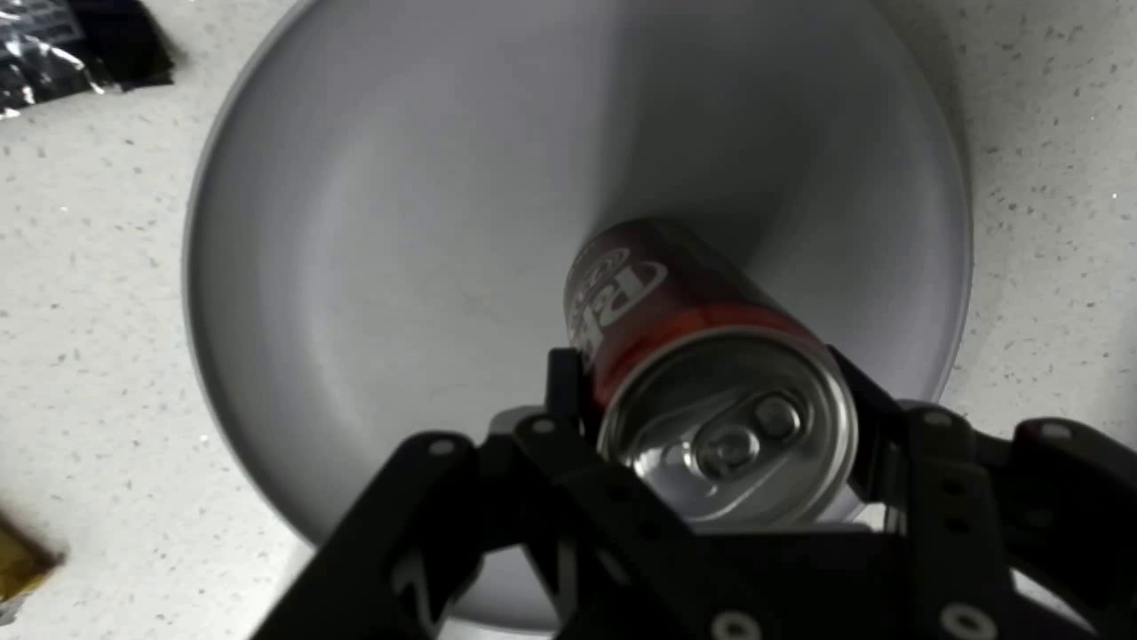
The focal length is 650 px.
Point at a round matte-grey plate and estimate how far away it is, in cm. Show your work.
Pixel: (448, 130)
Endpoints: (188, 302), (944, 124)
Size in the image = √((944 − 188)² + (302 − 124)²) = 777 px
Real size ≈ 24.9 cm
Depth = focal length × real size ÷ size in the image = 650 × 24.9 ÷ 777 = 20.8 cm
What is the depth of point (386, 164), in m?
0.21
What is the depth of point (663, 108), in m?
0.21
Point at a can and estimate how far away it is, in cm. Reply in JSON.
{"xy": [720, 392], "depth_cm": 13.6}
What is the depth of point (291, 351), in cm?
22.6
